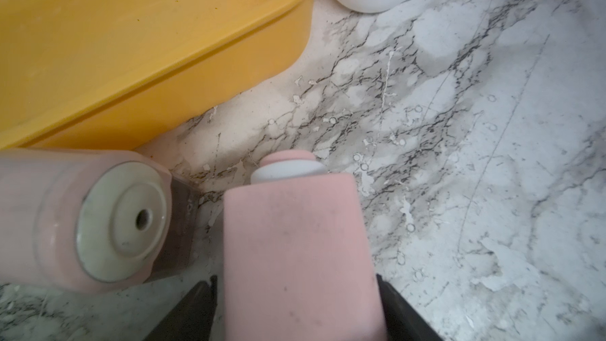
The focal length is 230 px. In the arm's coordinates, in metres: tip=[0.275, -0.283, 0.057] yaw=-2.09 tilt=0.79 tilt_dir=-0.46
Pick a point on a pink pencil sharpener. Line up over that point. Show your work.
Pink pencil sharpener: at (293, 238)
Spot straight below the gripper: (288, 291)
Offset right in the image ≈ 0.004 m
Offset up in the image ≈ 0.019 m
Image right, in the arm's axes = (cos(yaw), sin(yaw)) = (cos(-2.09), sin(-2.09)) = (-0.496, -0.868)
Image up, in the arm's axes = (-sin(yaw), cos(yaw)) = (0.868, -0.496)
Move = offset right * image right + offset up * image up = 0.004 * (-0.496, -0.868) + 0.019 * (0.868, -0.496) = (0.015, -0.013) m
Goal = tip + move = (0.275, -0.283) + (0.015, -0.013) = (0.290, -0.296) m
Length of the move = sqrt(0.015^2 + (-0.013)^2) = 0.01985 m
Lined up to begin with (within 0.02 m)? 0.01985 < 0.02, so yes
